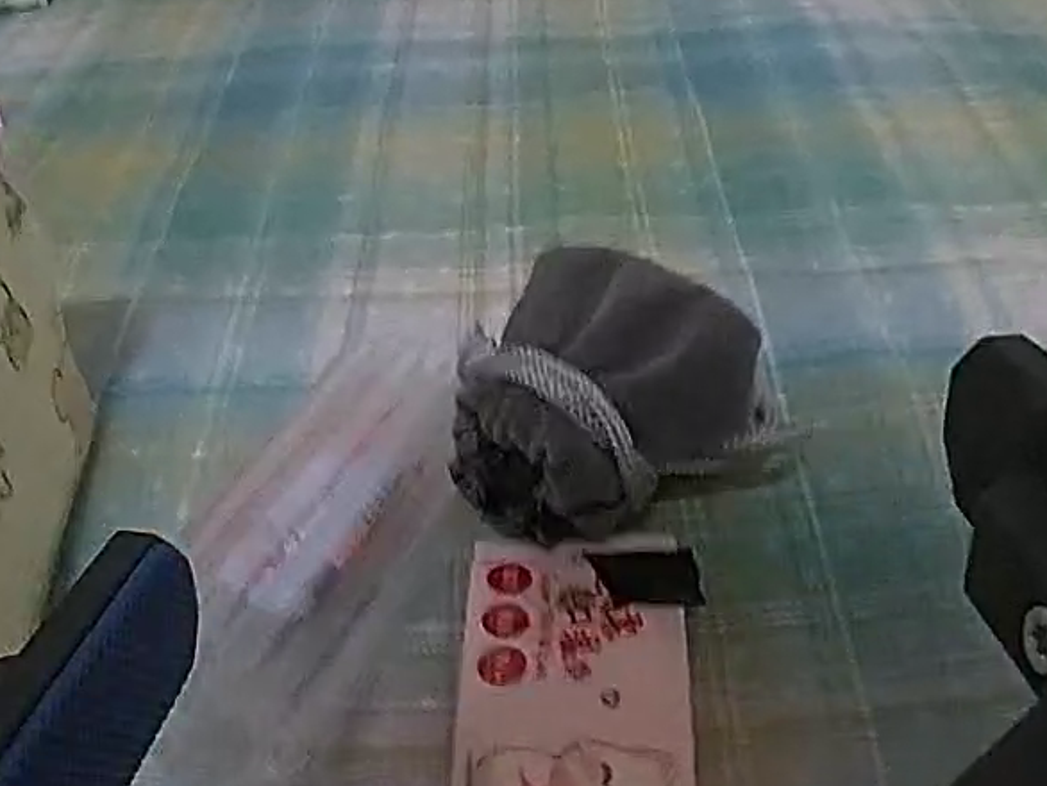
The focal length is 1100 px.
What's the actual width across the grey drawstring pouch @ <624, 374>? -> 6.3 cm
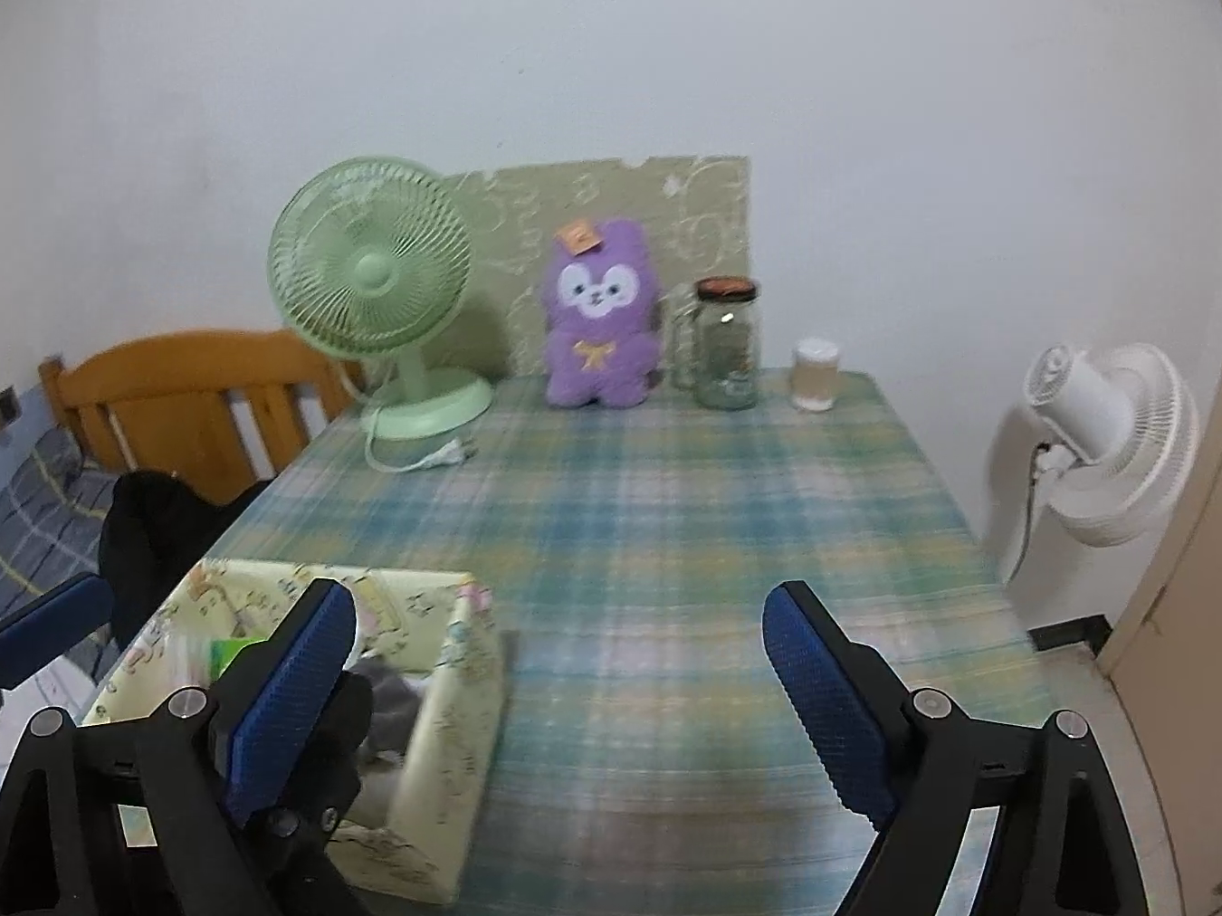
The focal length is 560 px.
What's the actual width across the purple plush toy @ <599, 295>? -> 12.3 cm
